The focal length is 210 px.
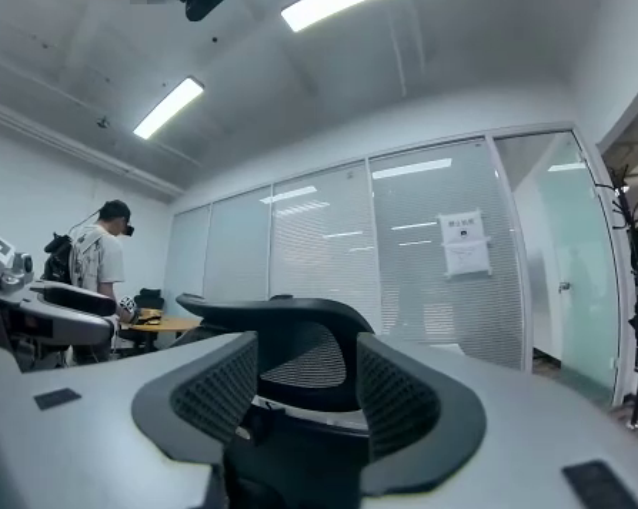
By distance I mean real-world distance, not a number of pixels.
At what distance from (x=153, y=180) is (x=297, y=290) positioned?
8.823 ft

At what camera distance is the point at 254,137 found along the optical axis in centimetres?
246.7

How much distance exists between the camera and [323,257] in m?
1.87

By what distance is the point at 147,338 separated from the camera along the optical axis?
6.004 feet

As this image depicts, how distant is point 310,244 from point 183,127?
2.69 meters

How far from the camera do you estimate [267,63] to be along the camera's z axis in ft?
5.86

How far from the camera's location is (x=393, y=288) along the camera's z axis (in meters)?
1.59

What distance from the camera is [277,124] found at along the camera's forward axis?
233.1 centimetres

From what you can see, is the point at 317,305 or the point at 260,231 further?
the point at 260,231

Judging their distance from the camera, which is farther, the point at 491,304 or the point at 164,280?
the point at 164,280

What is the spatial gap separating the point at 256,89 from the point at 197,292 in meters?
2.66

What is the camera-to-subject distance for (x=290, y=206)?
6.829 ft

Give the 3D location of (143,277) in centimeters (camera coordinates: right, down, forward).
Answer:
(-264.8, 39.6, 270.5)

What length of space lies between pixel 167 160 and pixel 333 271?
3.42 m

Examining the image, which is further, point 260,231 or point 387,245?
point 260,231

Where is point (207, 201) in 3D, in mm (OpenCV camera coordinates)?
(-1519, -707, 2666)

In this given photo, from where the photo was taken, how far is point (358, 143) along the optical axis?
184.9 centimetres
